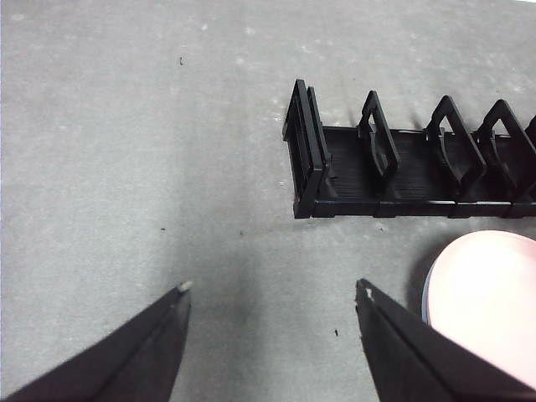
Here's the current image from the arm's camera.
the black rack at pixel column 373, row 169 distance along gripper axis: 0.293 metres
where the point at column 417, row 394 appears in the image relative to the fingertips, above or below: below
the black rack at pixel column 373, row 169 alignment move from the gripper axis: 0.106 metres to the right / 0.041 metres down
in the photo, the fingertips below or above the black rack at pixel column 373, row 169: below
